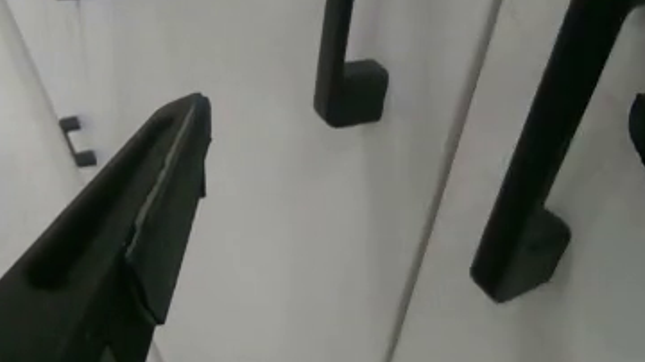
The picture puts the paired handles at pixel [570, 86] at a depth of twelve centimetres.
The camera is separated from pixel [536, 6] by fifteen centimetres.
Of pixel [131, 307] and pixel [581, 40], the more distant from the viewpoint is pixel [581, 40].
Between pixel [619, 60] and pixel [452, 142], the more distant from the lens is pixel [452, 142].
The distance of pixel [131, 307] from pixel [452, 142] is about thirteen centimetres.
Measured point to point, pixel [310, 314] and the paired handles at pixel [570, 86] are twenty-three centimetres apart.
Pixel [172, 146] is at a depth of eleven centimetres.
